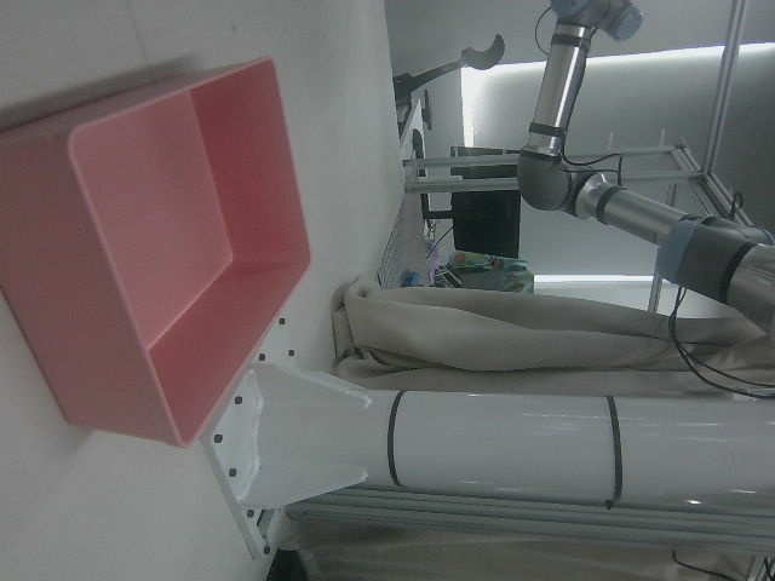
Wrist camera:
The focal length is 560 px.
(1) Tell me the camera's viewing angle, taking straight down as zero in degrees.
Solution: 78
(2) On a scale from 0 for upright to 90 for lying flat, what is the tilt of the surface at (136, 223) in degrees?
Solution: 90
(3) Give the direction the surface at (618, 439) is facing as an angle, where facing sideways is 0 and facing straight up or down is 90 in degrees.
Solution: 1
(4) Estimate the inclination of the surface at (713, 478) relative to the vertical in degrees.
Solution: 1
